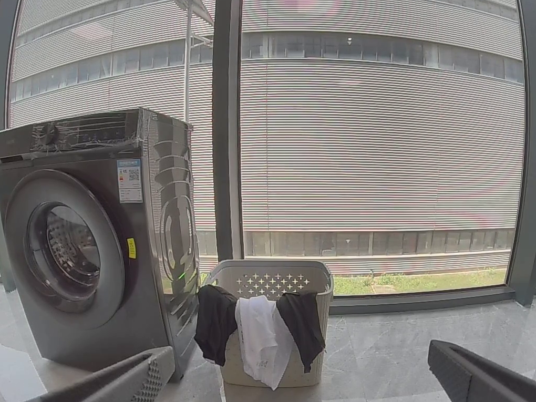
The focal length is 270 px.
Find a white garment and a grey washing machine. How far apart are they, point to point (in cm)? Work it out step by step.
White garment: pixel (265, 338), depth ~ 65.9 cm
Grey washing machine: pixel (93, 192), depth ~ 61.5 cm
Gap in the image plane ~ 58.9 cm
Depth gap = 65.9 - 61.5 = 4.4 cm
Straight-line distance = sqrt(gap in the image plane**2 + depth gap**2) = sqrt(58.9**2 + 4.4**2) = 59.1 cm
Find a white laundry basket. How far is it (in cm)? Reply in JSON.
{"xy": [250, 276], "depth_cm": 95.3}
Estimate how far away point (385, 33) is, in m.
1.03
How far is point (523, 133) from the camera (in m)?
1.13
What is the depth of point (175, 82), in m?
1.09
